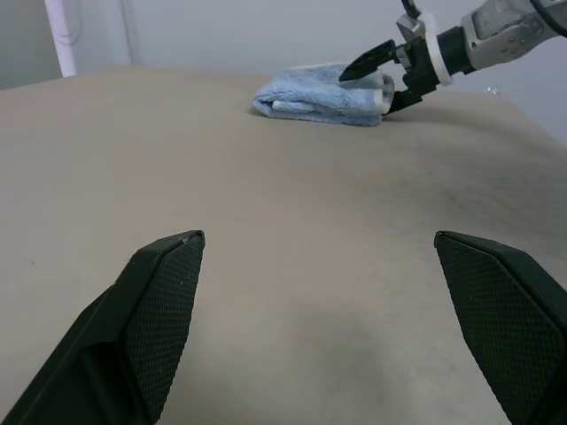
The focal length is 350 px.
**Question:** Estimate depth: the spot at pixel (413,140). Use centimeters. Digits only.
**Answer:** 37.2

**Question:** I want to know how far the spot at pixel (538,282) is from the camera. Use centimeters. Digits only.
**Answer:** 6.8

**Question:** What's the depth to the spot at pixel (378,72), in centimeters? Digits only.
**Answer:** 41.5

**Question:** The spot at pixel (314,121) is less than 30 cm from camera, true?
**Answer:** No.

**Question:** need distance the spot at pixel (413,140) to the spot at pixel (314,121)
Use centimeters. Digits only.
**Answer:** 11.8

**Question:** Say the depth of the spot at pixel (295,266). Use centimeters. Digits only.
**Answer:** 19.0

